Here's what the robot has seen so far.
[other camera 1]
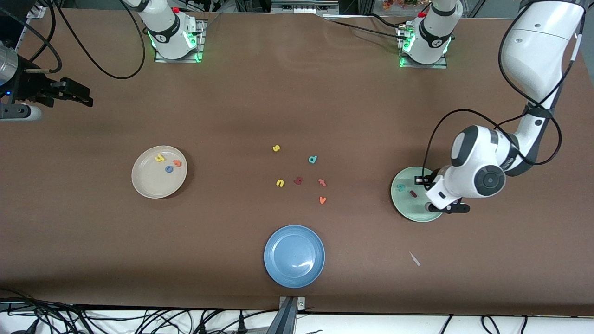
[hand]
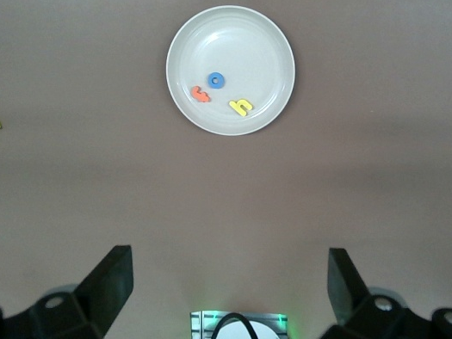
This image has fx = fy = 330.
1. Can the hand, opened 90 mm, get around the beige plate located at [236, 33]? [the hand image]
No.
